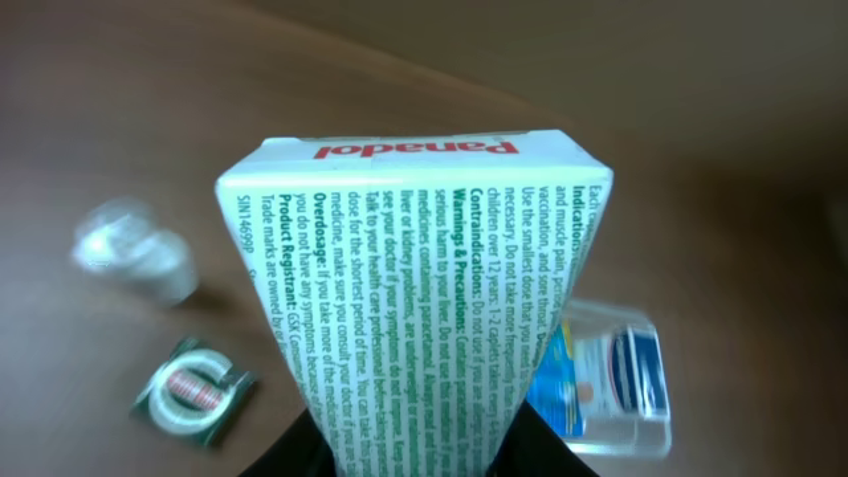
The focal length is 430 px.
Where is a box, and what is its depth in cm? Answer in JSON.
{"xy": [414, 237], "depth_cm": 5.7}
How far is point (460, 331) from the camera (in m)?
0.062
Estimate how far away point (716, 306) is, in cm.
61.9
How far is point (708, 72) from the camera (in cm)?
57.5
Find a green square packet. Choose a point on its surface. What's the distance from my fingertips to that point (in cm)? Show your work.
Where the fingertips would meet: at (420, 391), depth ≈ 9.5 cm
Green square packet: at (190, 399), depth ≈ 32.7 cm
Forward = object depth - fingertip depth = 32.7 - 9.5 = 23.2 cm
Right of the fingertips ≈ -17.9 cm
Down from the fingertips ≈ 8.9 cm
Straight-line distance = sqrt(forward^2 + right^2 + down^2) = sqrt(23.2^2 + (-17.9)^2 + 8.9^2) = 30.6 cm
